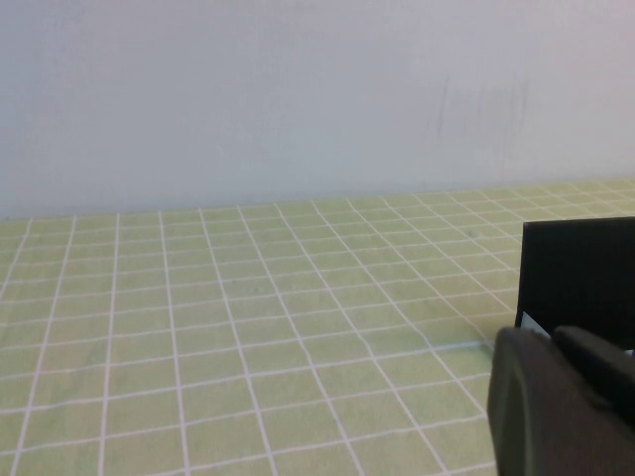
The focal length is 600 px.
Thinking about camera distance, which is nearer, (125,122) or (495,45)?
(125,122)

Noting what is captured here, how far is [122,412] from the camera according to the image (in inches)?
15.50

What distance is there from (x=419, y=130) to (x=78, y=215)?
46.0 centimetres

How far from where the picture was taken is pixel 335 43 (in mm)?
743

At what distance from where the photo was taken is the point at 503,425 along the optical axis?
0.10 metres

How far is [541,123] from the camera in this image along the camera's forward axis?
0.88 meters

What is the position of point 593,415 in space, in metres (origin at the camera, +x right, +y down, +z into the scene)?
(0.038, 0.023, 0.083)

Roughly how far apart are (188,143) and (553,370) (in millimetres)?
695

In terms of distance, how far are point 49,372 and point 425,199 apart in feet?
1.79

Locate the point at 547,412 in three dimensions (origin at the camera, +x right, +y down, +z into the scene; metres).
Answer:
(0.032, 0.023, 0.083)

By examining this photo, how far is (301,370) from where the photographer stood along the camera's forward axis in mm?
442

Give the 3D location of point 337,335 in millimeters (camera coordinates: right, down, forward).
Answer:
(20, 73, 488)

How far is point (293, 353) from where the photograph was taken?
0.46 metres

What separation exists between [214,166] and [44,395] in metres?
0.42

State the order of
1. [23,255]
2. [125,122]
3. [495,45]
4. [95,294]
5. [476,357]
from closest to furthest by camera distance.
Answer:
[476,357] < [95,294] < [23,255] < [125,122] < [495,45]

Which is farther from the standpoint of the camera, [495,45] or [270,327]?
[495,45]

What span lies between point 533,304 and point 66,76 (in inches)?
21.48

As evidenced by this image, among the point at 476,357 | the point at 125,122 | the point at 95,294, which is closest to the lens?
the point at 476,357

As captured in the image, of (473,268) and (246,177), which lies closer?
(473,268)

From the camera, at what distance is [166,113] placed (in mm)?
723

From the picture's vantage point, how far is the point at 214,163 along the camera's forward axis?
2.522 ft

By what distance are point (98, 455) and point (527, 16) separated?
2.440 feet

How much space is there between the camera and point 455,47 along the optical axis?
79.4 centimetres
